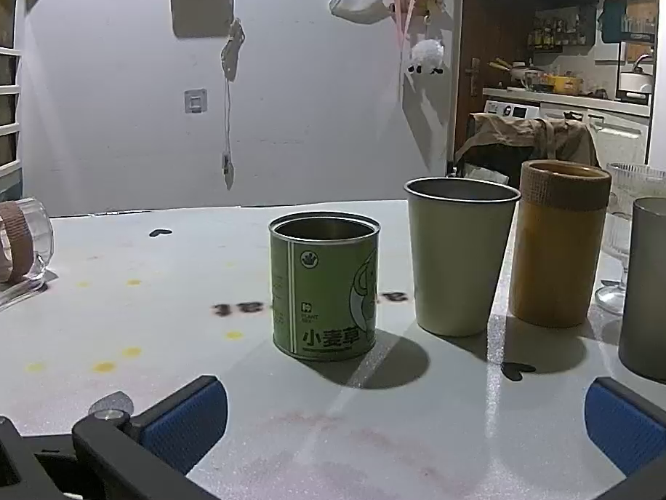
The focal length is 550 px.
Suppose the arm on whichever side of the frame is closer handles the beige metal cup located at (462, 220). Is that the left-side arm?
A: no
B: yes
A
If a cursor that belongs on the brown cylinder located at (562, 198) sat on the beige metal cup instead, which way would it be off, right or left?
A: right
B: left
B
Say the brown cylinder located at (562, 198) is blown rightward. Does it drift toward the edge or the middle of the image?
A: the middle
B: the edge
B
